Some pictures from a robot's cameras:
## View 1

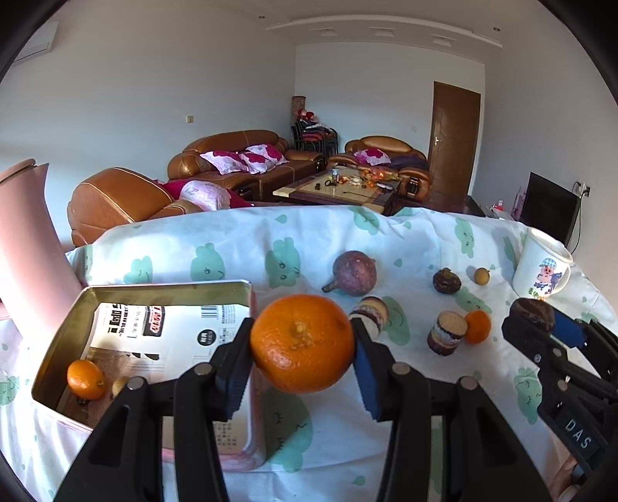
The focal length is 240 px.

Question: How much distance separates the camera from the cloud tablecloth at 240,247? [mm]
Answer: 266

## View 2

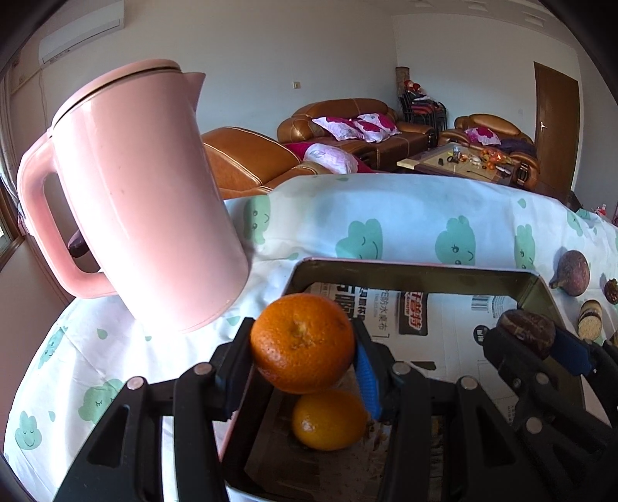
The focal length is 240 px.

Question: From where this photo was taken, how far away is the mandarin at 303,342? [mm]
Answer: 88

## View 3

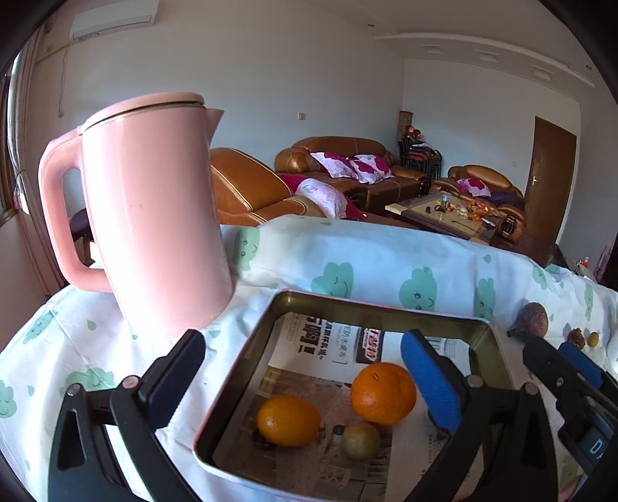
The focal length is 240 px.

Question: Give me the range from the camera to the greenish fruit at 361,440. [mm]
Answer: 110

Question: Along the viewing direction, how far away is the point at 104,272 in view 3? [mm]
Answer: 182

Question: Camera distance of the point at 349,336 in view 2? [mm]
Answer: 94

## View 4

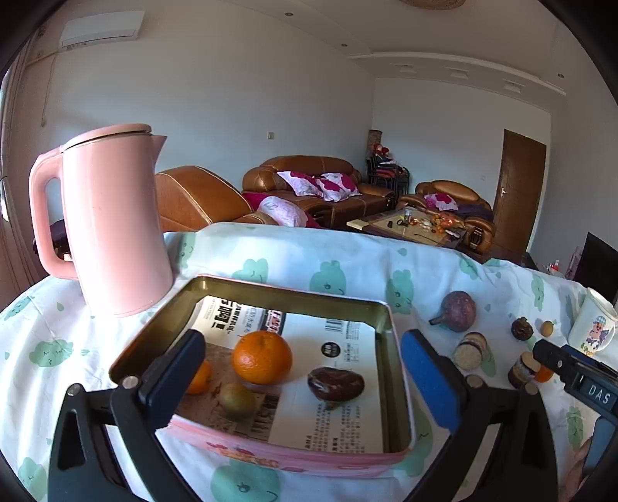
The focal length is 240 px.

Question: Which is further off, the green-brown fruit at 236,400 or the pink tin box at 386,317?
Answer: pink tin box

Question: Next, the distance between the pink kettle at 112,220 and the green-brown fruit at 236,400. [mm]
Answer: 211

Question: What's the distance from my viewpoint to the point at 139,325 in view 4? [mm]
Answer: 209

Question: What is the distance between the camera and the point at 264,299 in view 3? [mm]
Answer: 250

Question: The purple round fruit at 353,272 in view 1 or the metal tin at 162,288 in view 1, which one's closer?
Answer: metal tin

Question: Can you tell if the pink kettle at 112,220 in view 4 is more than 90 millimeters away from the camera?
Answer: yes

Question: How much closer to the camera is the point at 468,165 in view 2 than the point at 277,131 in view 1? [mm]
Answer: 2324

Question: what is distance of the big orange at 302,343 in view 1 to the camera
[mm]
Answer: 88

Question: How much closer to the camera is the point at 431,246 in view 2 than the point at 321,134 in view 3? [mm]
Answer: 2469

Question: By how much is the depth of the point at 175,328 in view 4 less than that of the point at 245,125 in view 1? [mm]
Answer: 2765

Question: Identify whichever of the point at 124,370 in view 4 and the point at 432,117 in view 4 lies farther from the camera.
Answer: point at 432,117 in view 4

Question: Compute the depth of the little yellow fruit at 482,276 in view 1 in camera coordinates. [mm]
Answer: 268

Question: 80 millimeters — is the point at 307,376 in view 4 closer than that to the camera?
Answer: no

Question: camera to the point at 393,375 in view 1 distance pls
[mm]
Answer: 72

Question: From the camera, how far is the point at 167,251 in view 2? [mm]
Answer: 151

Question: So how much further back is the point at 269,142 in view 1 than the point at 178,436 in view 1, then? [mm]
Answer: 3041

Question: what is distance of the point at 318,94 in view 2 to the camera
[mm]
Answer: 2313

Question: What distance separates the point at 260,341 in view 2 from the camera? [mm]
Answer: 91

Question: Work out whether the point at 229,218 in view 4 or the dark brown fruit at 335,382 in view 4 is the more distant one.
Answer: point at 229,218 in view 4

